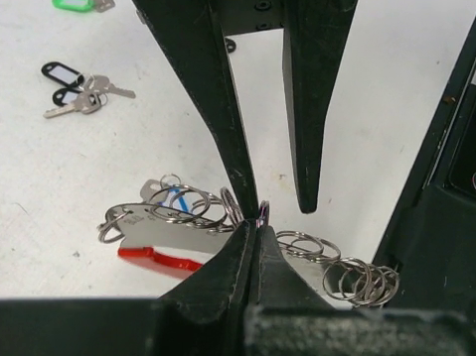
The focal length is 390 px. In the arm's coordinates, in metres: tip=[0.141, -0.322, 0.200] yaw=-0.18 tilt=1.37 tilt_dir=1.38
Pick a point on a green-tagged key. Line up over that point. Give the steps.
Green-tagged key: pixel (80, 4)
Spot straight below the gripper: (257, 232)
Error right in the picture ≈ -0.205 m
Error up in the picture ≈ 0.334 m
Picture right, in the arm's axes = (cos(yaw), sin(yaw)) = (cos(-0.18), sin(-0.18)) = (0.984, -0.179)
Picture up, in the arm's axes = (-sin(yaw), cos(yaw)) = (0.179, 0.984)
Move = error right × picture right + error up × picture up = -0.205 × (0.984, -0.179) + 0.334 × (0.179, 0.984) = (-0.142, 0.365) m
New position = tip + move = (0.141, -0.322) + (-0.142, 0.365) = (-0.001, 0.043) m
Distance to move = √((-0.142)² + 0.365²) = 0.392 m
Lined up before the move (within 0.02 m)? 0.392 ≥ 0.02, so no
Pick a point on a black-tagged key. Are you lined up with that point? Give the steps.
Black-tagged key: pixel (55, 69)
Spot straight below the gripper: (257, 232)
Error right in the picture ≈ -0.210 m
Error up in the picture ≈ 0.237 m
Picture right, in the arm's axes = (cos(yaw), sin(yaw)) = (cos(-0.18), sin(-0.18)) = (0.984, -0.179)
Picture up, in the arm's axes = (-sin(yaw), cos(yaw)) = (0.179, 0.984)
Move = error right × picture right + error up × picture up = -0.210 × (0.984, -0.179) + 0.237 × (0.179, 0.984) = (-0.164, 0.271) m
New position = tip + move = (0.141, -0.322) + (-0.164, 0.271) = (-0.023, -0.051) m
Distance to move = √((-0.164)² + 0.271²) = 0.317 m
Lined up (within 0.02 m)? 0.317 ≥ 0.02, so no
